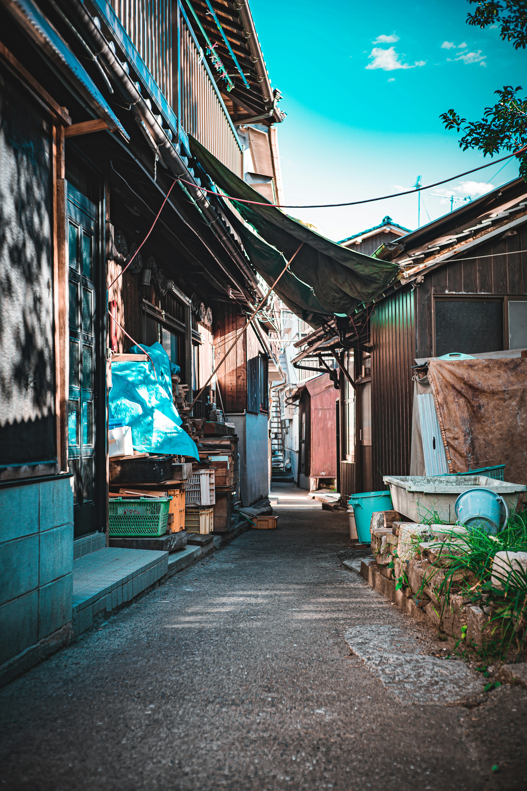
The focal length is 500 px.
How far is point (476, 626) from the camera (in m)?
3.346
